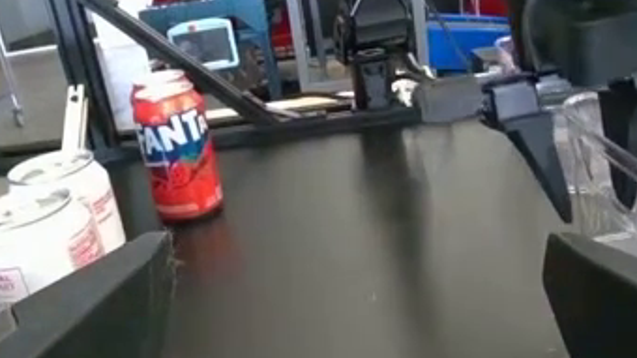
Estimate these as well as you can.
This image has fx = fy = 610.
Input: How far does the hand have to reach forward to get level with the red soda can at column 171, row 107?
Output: About 41.9 cm
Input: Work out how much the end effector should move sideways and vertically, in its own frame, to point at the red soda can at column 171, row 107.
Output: 13.0 cm to the left, then 9.9 cm down
